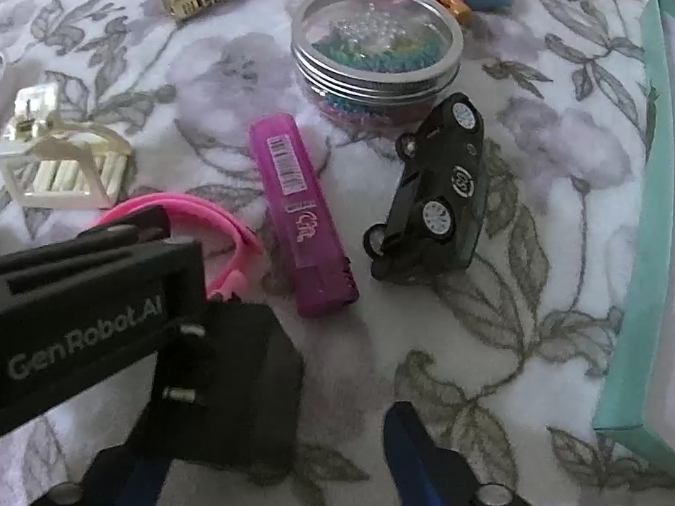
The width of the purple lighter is 0.021 meters.
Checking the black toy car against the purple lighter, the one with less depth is the black toy car.
